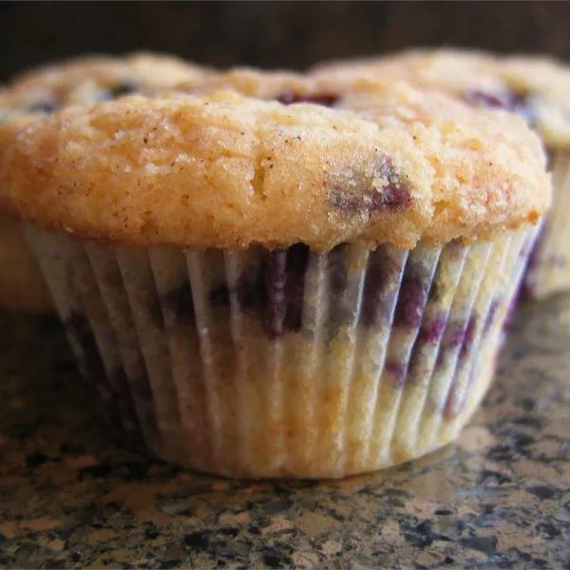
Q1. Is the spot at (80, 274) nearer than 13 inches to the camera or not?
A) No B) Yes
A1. B

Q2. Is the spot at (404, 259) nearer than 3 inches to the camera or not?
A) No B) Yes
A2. A

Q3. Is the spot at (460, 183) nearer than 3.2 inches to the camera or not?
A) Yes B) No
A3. B

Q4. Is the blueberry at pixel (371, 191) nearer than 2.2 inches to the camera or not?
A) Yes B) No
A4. B

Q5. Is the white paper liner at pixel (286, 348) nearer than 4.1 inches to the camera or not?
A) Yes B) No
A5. B

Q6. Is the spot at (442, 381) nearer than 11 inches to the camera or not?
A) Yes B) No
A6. A

